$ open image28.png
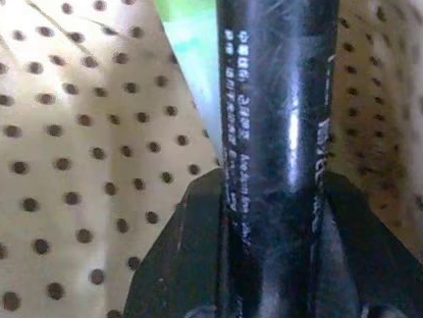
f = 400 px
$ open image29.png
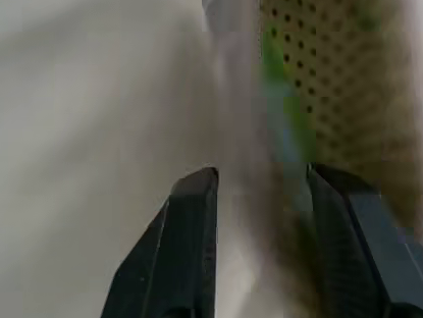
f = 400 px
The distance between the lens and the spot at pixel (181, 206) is 7.6 cm.
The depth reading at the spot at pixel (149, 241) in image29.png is 7.0 cm.
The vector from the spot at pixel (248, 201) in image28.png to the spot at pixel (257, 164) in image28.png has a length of 0.7 cm.
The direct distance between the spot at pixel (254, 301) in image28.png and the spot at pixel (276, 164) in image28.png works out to 3.0 cm.
